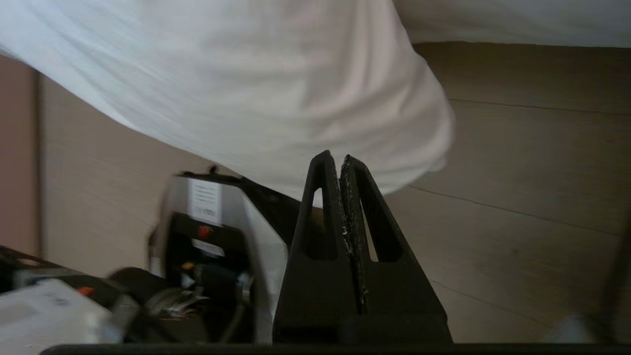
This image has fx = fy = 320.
The spot at column 166, row 262 sits 81.6 cm from the camera.
Seen from the camera, the spot at column 222, row 205 lies at a depth of 68.0 cm.
The distance between the lens and the spot at column 159, row 305 is 52.5 cm.
Seen from the camera, the spot at column 149, row 321 lies at a depth of 46.5 cm.
The segment joining the spot at column 149, row 321 and the spot at column 207, row 204 has a length of 28.1 cm.
From the viewpoint of this photo, the spot at column 227, row 246 is 67.9 cm away.
The spot at column 207, row 204 is at a depth of 69.9 cm.
From where the picture was taken, the spot at column 236, row 211 is about 66.5 cm away.
